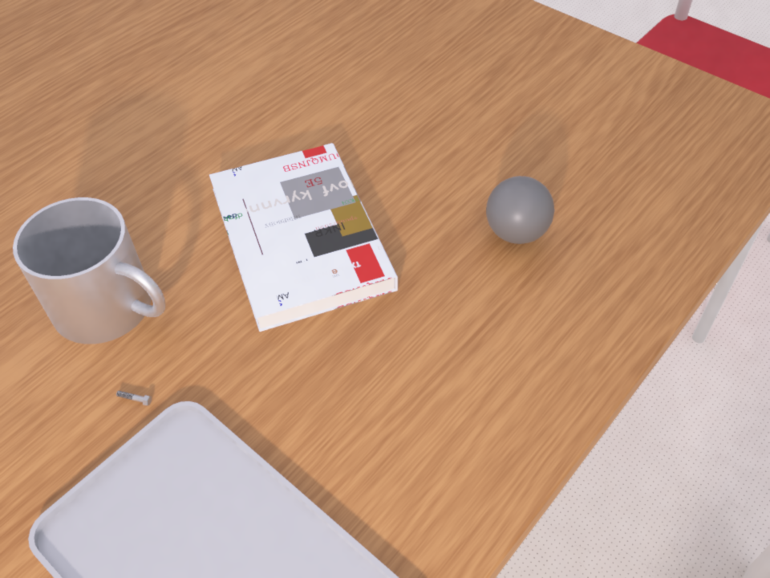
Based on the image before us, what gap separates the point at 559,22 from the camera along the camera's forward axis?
0.980m

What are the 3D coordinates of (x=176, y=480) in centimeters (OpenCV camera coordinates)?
(-15.8, 14.5, 61.8)

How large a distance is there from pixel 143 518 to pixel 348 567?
157 millimetres

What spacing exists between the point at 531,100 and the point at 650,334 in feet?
1.046

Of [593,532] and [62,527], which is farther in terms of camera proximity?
[593,532]

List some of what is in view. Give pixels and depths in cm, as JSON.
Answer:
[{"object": "book", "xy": [301, 236], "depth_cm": 74.7}, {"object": "mug", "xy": [95, 290], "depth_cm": 65.3}]

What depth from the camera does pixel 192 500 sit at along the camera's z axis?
1.993 feet

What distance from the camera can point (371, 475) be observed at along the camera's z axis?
2.035 feet

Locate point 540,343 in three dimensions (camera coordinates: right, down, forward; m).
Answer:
(0.132, 0.047, 0.692)

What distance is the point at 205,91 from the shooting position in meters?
0.913

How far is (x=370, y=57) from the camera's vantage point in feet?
3.099

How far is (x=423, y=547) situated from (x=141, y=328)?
0.310 meters

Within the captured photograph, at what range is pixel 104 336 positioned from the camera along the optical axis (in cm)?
69.7

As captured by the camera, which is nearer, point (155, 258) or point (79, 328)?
point (79, 328)

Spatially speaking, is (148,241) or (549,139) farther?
(549,139)

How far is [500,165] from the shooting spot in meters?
0.828

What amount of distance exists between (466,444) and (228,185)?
13.58 inches

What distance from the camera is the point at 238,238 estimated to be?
2.451 feet
